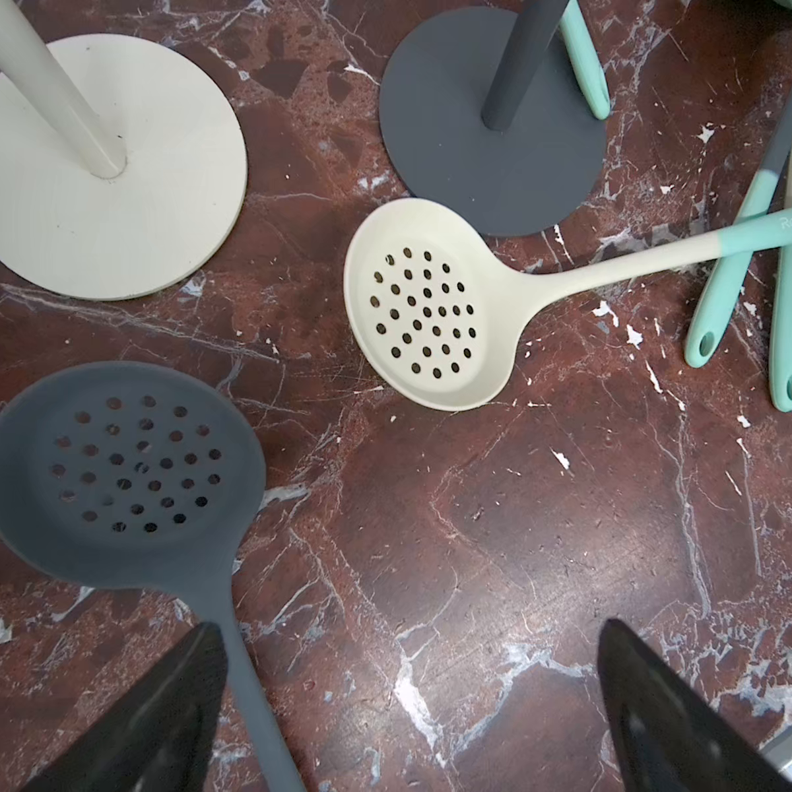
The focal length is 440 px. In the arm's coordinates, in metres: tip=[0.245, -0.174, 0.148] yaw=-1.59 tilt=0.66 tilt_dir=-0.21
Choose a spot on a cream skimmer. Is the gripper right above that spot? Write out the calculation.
Cream skimmer: pixel (428, 309)
Going straight down, the gripper lands at: (377, 546)
Gap right in the image ≈ 0.024 m
Gap up in the image ≈ 0.113 m
Image right, in the arm's axes = (cos(yaw), sin(yaw)) = (cos(-1.59), sin(-1.59)) = (-0.019, -1.000)
Image up, in the arm's axes = (-sin(yaw), cos(yaw)) = (1.000, -0.019)
Move = gap right × image right + gap up × image up = 0.024 × (-0.019, -1.000) + 0.113 × (1.000, -0.019) = (0.113, -0.026) m
Target = tip + move = (0.245, -0.174) + (0.113, -0.026) = (0.358, -0.200) m
Length of the move = √(0.113² + (-0.026)²) = 0.116 m
Lined up (within 0.02 m)? 0.116 ≥ 0.02, so no
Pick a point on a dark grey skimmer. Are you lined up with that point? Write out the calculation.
Dark grey skimmer: pixel (119, 466)
Going straight down, the gripper lands at: (377, 546)
Gap right in the image ≈ -0.116 m
Gap up in the image ≈ 0.038 m
Image right, in the arm's axes = (cos(yaw), sin(yaw)) = (cos(-1.59), sin(-1.59)) = (-0.019, -1.000)
Image up, in the arm's axes = (-sin(yaw), cos(yaw)) = (1.000, -0.019)
Move = gap right × image right + gap up × image up = -0.116 × (-0.019, -1.000) + 0.038 × (1.000, -0.019) = (0.040, 0.115) m
Target = tip + move = (0.245, -0.174) + (0.040, 0.115) = (0.285, -0.059) m
Length of the move = √(0.040² + 0.115²) = 0.122 m
Lined up (within 0.02 m)? 0.122 ≥ 0.02, so no
